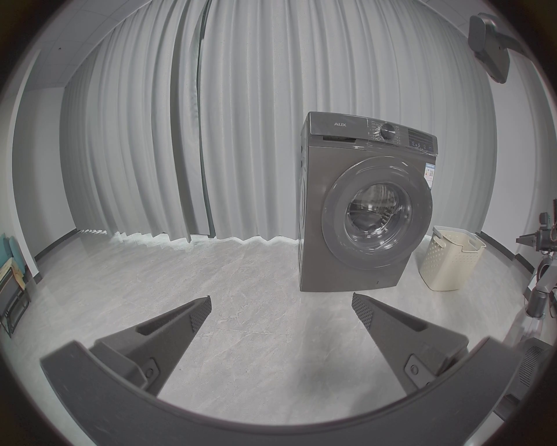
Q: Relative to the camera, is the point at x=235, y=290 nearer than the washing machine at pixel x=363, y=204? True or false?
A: false
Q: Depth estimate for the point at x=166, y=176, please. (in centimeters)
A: roughly 95.9 cm
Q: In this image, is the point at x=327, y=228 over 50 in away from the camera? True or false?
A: false
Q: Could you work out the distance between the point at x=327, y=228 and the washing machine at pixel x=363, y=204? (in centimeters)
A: roughly 26.9 cm
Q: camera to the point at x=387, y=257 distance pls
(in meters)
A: roughly 0.575 m
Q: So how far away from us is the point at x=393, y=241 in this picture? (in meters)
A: roughly 0.563 m
